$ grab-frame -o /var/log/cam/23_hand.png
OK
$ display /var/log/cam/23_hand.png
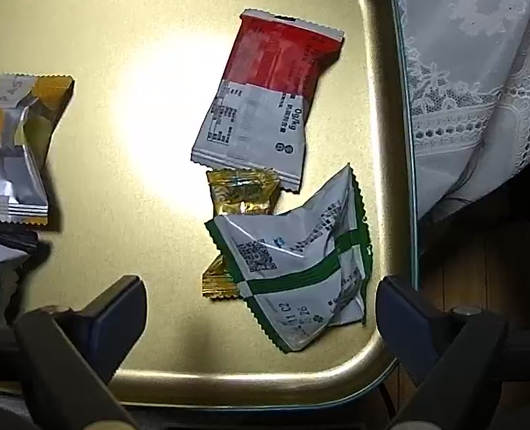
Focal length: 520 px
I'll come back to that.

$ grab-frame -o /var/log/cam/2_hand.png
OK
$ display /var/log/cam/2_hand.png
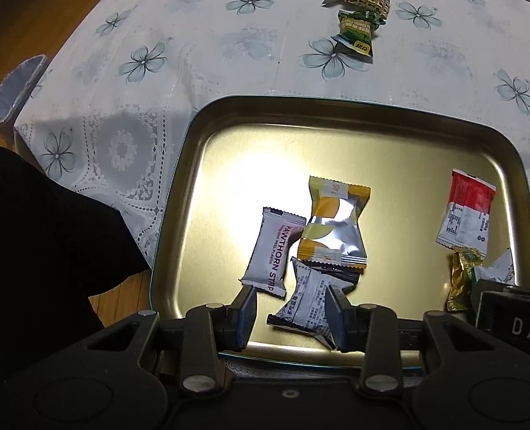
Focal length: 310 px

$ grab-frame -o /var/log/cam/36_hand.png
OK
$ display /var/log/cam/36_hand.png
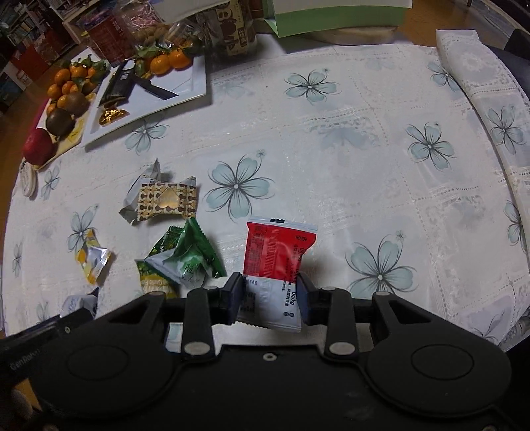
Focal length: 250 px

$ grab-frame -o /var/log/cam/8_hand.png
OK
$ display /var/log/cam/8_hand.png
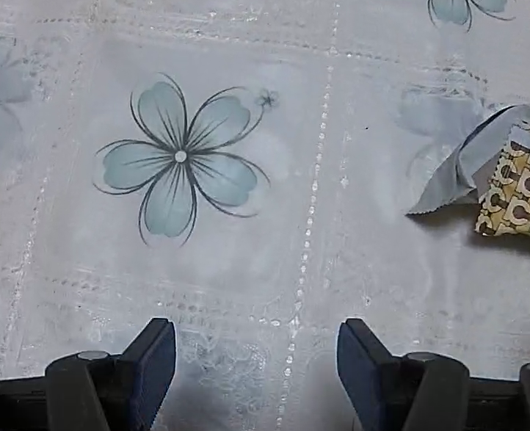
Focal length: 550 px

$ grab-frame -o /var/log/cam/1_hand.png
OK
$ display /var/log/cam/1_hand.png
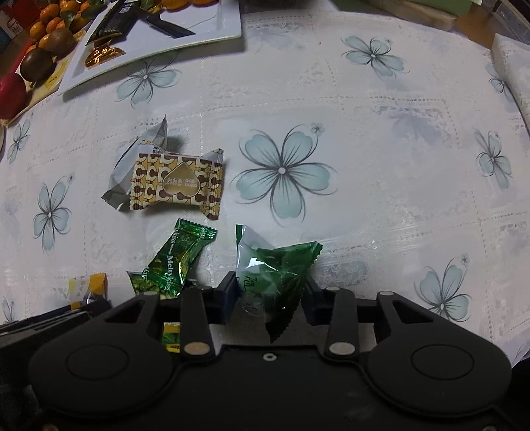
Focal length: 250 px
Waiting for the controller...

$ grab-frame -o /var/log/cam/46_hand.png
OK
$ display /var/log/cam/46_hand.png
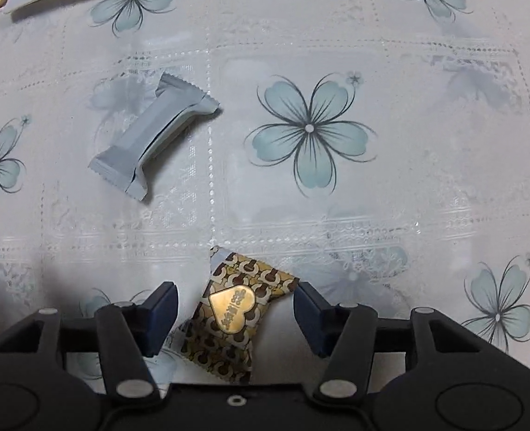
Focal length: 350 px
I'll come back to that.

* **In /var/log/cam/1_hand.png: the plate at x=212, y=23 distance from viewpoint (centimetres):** 22
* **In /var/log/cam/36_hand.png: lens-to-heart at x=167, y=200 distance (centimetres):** 25
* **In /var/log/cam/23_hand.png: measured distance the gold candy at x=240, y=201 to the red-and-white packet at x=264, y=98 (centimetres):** 5
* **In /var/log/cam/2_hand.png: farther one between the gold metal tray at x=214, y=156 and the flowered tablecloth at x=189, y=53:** flowered tablecloth
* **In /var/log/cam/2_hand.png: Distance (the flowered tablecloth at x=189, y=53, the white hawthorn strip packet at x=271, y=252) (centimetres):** 28
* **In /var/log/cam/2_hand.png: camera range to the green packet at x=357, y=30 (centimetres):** 30
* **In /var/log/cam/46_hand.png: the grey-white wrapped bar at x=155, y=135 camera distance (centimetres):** 19
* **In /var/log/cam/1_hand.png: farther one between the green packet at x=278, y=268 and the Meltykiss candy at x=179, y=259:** Meltykiss candy
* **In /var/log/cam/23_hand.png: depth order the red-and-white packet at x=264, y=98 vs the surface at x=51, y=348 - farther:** red-and-white packet at x=264, y=98
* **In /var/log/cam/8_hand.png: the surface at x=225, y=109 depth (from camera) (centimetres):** 25
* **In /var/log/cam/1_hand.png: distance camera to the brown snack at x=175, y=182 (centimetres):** 16
